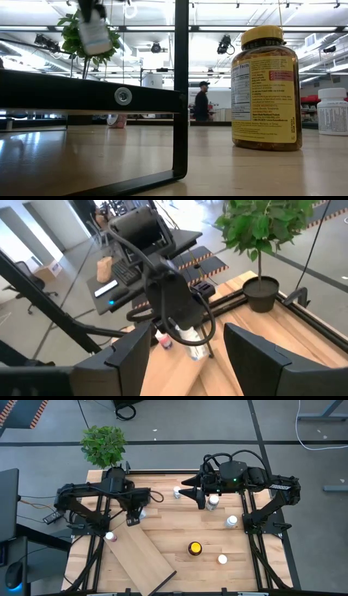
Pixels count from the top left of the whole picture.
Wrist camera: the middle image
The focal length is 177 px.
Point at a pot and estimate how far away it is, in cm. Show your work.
Position in the image: (261, 293)
Edges: (253, 310), (264, 276)
Size in pixels = √((264 − 253)² + (310 − 276)²) = 36 px
True size ≈ 13.4 cm
Distance = focal length × true size / size in pixels = 177 × 13.4 / 36 = 65.9 cm
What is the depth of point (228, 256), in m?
2.77
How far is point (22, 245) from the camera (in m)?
4.48
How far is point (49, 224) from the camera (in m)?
5.14
